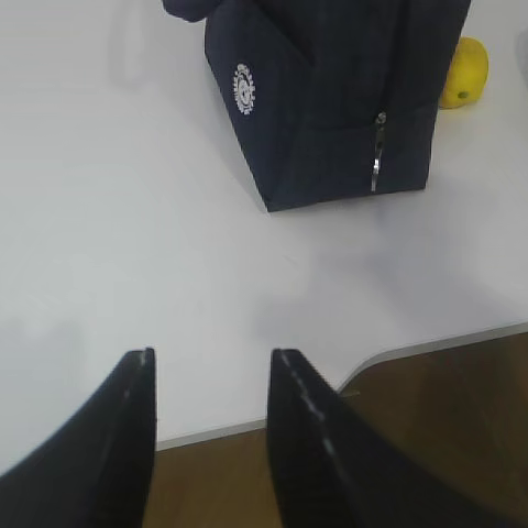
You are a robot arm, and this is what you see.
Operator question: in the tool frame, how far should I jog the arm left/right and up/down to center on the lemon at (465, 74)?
right 21.3 cm and up 4.6 cm
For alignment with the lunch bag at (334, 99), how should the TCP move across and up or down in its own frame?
right 7.5 cm and up 4.1 cm
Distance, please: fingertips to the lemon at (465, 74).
approx. 43.4 cm
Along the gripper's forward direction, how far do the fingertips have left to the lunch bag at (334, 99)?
approx. 23.8 cm
